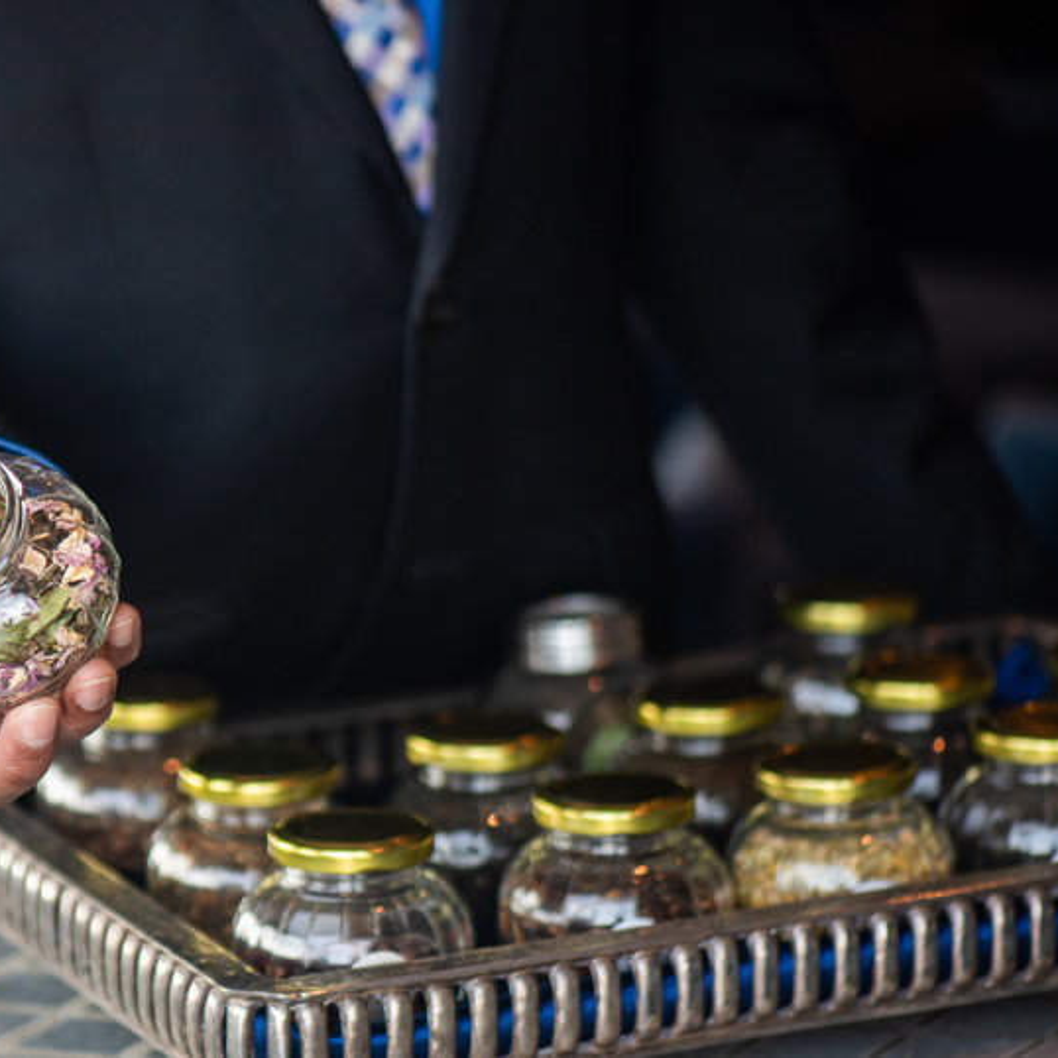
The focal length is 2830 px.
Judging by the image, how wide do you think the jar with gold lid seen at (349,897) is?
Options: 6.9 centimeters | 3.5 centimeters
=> 6.9 centimeters
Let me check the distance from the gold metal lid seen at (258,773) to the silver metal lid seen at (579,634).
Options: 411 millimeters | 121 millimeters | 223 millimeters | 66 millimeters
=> 223 millimeters
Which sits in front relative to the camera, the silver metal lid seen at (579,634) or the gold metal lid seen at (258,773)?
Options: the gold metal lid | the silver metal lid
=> the gold metal lid
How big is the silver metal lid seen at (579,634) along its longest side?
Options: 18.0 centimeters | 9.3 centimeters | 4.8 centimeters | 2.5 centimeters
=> 4.8 centimeters
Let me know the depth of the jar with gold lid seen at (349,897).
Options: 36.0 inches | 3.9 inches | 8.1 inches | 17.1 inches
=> 36.0 inches
